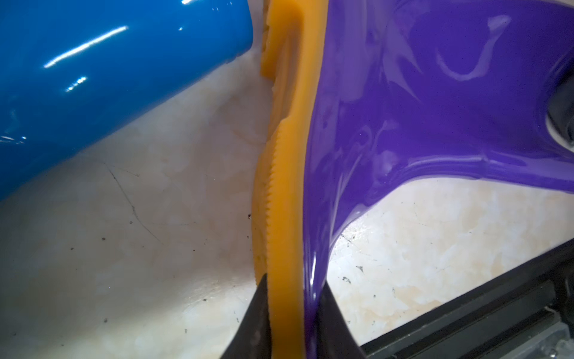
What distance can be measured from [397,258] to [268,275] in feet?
0.485

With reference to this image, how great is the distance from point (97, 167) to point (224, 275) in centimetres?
10.5

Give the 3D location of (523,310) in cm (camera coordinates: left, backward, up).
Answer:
(-22.5, -19.2, -12.4)

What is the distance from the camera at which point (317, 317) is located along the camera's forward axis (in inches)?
2.84

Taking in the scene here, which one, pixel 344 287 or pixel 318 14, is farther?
pixel 344 287

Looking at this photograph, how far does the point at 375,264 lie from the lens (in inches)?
6.45

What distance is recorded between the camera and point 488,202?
0.188 m

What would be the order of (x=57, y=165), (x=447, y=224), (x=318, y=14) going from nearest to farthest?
(x=318, y=14) < (x=57, y=165) < (x=447, y=224)

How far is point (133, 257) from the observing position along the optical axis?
129mm

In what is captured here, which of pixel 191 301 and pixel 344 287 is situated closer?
pixel 191 301

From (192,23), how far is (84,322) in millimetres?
177

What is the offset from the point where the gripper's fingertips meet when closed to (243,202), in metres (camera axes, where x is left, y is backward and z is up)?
(0.033, -0.048, 0.030)

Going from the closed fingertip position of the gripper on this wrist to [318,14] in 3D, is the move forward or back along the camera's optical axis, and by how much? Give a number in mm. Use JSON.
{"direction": "back", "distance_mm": 22}

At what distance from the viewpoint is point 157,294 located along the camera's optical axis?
0.432 feet

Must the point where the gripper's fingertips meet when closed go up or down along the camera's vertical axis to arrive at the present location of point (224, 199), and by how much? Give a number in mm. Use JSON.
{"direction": "up", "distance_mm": 33}

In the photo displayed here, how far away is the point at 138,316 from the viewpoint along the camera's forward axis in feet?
0.424

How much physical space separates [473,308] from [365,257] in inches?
4.70

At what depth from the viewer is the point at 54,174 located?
122mm

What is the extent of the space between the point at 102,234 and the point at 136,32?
11.3cm

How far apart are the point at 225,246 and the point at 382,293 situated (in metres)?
0.131

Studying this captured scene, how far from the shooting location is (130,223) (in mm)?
130

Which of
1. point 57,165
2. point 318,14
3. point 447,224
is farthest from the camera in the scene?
point 447,224

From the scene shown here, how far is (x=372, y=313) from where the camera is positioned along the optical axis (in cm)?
16.2

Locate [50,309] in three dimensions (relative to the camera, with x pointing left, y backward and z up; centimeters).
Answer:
(14.3, -12.0, -7.7)

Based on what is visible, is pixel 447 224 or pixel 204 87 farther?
pixel 447 224

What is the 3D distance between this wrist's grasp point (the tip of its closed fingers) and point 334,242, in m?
0.071

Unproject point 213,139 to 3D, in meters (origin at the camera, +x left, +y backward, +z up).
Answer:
(0.053, -0.141, 0.022)
